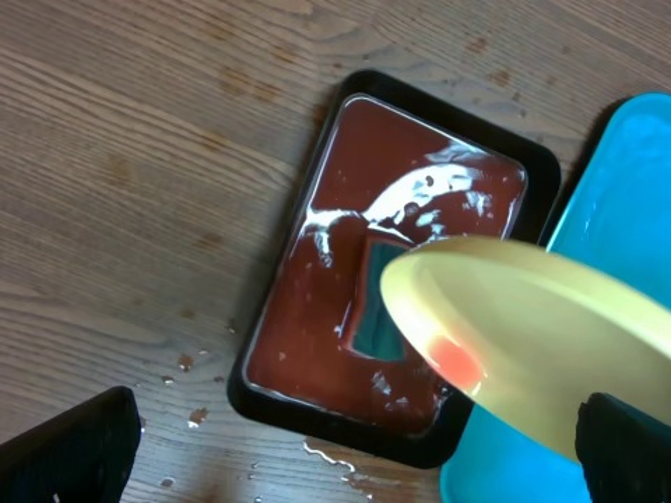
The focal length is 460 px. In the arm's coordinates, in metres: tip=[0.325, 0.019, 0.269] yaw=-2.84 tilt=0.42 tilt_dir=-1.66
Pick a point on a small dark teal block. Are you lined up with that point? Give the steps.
Small dark teal block: pixel (368, 302)
Going straight down, the gripper lands at: (300, 269)
Offset right in the image ≈ 0.052 m
Offset up in the image ≈ -0.024 m
Image right, in the arm's axes = (cos(yaw), sin(yaw)) = (cos(-2.84), sin(-2.84)) = (-0.955, -0.297)
Image up, in the arm's axes = (-sin(yaw), cos(yaw)) = (0.297, -0.955)
Move = offset right × image right + offset up × image up = 0.052 × (-0.955, -0.297) + (-0.024) × (0.297, -0.955) = (-0.057, 0.007) m
Goal = tip + move = (0.325, 0.019) + (-0.057, 0.007) = (0.268, 0.026) m
Distance to move = √((-0.057)² + 0.007²) = 0.057 m
Lined up (within 0.02 m)? 0.057 ≥ 0.02, so no
